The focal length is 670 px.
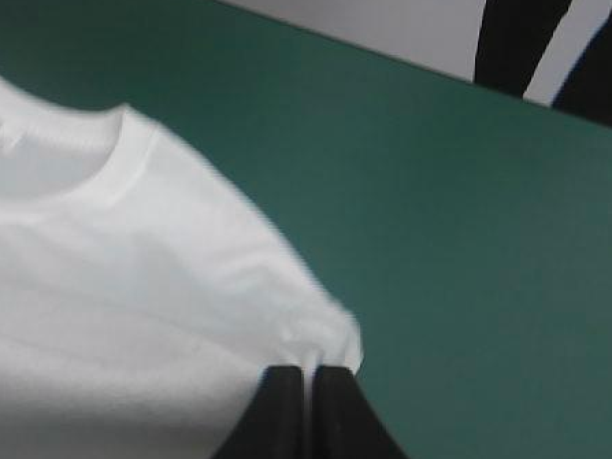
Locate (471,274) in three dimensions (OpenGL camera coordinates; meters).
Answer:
(0.109, -0.030, -0.445)

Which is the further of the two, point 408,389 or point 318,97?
point 318,97

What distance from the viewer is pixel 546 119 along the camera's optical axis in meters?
0.518

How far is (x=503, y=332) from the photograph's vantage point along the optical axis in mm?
426

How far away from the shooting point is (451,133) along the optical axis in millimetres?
504

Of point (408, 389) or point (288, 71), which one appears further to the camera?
point (288, 71)

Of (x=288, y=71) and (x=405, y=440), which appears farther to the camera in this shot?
(x=288, y=71)

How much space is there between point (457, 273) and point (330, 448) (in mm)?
367

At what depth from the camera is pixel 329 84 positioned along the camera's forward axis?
0.518 m

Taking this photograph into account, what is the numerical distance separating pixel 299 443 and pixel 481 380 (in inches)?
13.20

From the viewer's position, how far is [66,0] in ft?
1.774

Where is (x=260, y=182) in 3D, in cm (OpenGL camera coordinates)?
(-3.1, 3.2, -46.6)

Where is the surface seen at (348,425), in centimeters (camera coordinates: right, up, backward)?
(0.6, -2.8, -9.5)

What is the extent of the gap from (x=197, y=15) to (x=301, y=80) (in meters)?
0.105

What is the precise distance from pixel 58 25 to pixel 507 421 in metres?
0.431

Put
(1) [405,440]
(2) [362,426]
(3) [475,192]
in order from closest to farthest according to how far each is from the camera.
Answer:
1. (2) [362,426]
2. (1) [405,440]
3. (3) [475,192]

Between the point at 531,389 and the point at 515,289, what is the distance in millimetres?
66

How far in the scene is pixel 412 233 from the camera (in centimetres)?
45.7

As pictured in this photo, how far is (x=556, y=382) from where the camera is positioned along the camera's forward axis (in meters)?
0.414

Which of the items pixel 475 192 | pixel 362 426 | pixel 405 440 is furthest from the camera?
pixel 475 192

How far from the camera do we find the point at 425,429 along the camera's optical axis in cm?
39.1

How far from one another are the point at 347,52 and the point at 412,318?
229 millimetres

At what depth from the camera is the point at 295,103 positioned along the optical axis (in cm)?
50.5
